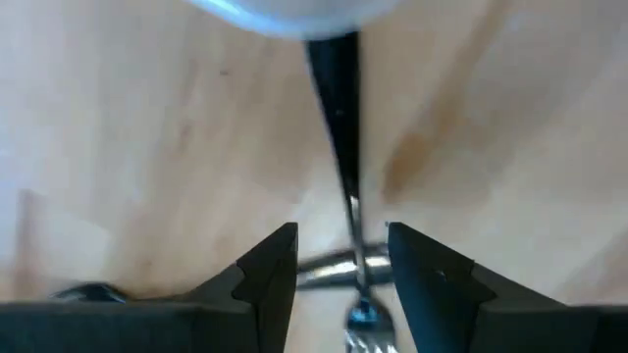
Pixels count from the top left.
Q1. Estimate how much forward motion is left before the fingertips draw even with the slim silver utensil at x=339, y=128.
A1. approx. 0.5 inches

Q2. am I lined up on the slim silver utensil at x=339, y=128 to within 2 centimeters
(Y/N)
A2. N

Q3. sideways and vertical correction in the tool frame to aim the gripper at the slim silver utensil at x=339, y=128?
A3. left by 0.1 inches; up by 1.3 inches

